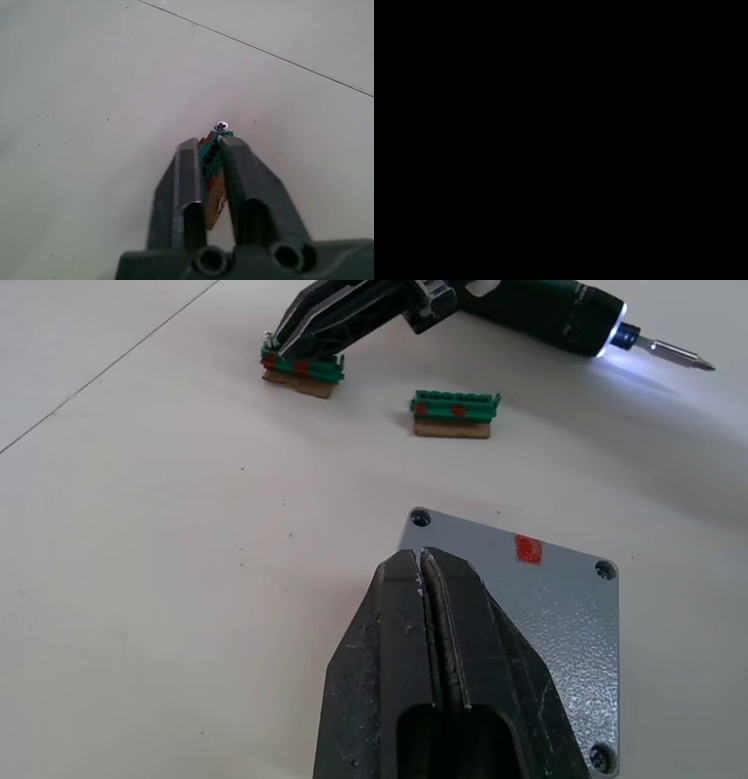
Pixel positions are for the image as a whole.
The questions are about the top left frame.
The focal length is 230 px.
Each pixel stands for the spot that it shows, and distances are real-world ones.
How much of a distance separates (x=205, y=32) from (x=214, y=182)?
12.5 centimetres

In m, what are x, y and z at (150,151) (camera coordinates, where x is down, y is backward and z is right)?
(0.007, -0.121, -0.019)

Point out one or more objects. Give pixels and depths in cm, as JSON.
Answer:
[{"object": "tiny shiny screw", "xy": [221, 126], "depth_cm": 11.0}]

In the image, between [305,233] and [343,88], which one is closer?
[305,233]

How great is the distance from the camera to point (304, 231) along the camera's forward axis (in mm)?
62

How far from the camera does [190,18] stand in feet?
0.61

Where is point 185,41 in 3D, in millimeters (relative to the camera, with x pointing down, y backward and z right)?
(-72, -169, -1)

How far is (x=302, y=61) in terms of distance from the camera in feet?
0.48

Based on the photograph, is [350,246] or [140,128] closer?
[350,246]

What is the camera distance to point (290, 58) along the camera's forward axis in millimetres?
149

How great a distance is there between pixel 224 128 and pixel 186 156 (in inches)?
1.33

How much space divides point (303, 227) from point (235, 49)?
130 mm

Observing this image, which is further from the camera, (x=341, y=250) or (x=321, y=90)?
(x=321, y=90)

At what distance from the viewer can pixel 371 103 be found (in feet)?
0.41

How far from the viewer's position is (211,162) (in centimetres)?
9.9

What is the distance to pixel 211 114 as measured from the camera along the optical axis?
0.13 meters

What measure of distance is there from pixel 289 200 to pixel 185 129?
0.07 metres

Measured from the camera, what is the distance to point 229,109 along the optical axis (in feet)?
0.42
